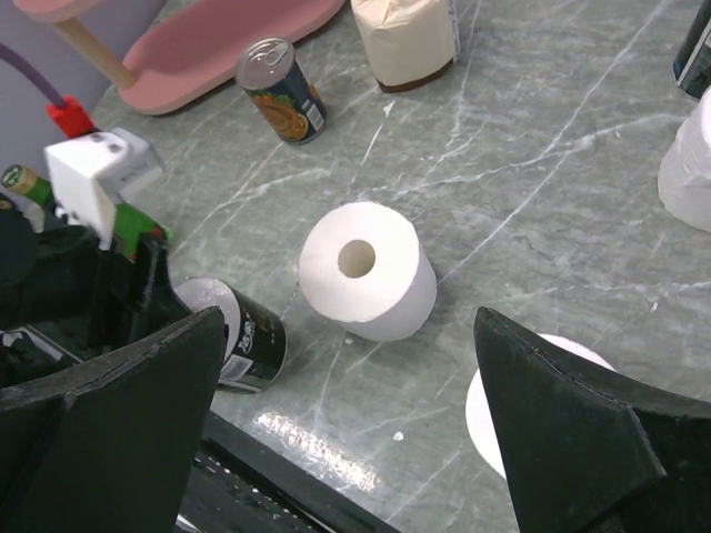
Query: how far is the paper towel roll near x=367, y=274 away from the gripper tips
Result: About 22.3 cm.
Query: For alignment with the can near x=270, y=77, what lateral step should the arm take?
Result: 10.1 cm to the left.
Query: Tell me the along-axis distance from the gripper's tips to the can near x=270, y=77.
Result: About 38.1 cm.
